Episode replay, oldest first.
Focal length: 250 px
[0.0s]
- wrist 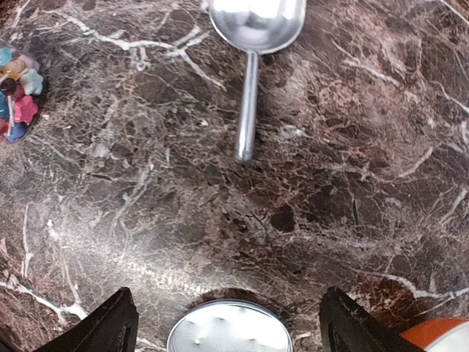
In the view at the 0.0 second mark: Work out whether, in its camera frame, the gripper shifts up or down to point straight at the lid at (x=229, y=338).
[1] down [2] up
[1] down

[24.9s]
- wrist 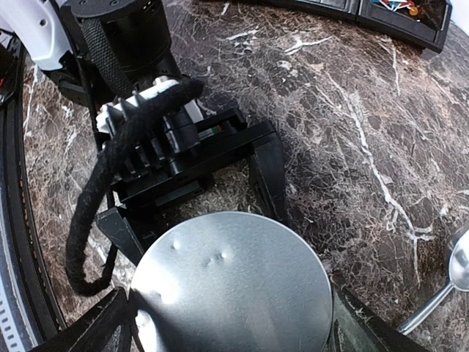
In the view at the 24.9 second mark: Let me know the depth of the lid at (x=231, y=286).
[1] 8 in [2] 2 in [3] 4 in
[3] 4 in

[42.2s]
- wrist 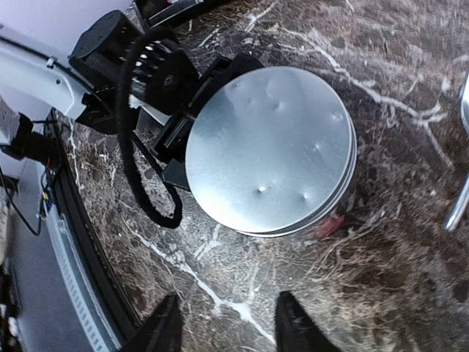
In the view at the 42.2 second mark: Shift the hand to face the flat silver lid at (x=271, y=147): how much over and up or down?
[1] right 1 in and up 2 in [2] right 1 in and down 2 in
[1] right 1 in and up 2 in

